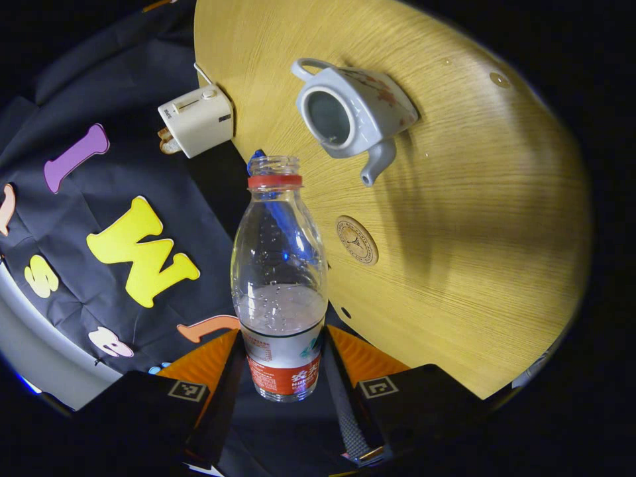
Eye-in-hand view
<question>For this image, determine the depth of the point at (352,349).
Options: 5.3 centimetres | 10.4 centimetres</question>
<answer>10.4 centimetres</answer>
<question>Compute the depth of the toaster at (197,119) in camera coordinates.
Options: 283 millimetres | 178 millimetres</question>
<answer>283 millimetres</answer>
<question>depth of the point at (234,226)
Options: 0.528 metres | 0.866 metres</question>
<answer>0.528 metres</answer>
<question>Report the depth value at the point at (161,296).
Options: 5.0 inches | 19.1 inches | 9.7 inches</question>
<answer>19.1 inches</answer>
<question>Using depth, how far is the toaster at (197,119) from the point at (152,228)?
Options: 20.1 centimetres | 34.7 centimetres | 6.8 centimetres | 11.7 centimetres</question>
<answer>34.7 centimetres</answer>
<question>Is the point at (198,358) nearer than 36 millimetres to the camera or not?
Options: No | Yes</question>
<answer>No</answer>
